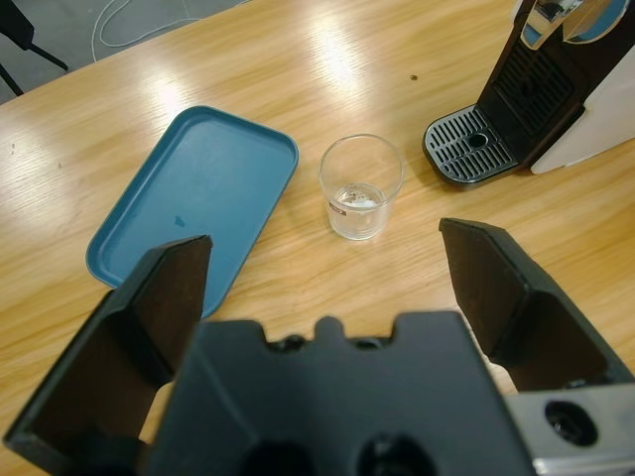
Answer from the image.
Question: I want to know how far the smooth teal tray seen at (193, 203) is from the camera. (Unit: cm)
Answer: 34.1

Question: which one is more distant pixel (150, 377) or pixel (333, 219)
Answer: pixel (333, 219)

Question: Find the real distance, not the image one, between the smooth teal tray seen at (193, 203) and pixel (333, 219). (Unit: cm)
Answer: 17.2

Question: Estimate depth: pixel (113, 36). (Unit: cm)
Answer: 151.6

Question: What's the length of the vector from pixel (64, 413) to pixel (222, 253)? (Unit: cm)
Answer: 27.5

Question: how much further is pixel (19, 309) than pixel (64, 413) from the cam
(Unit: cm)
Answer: 26.7

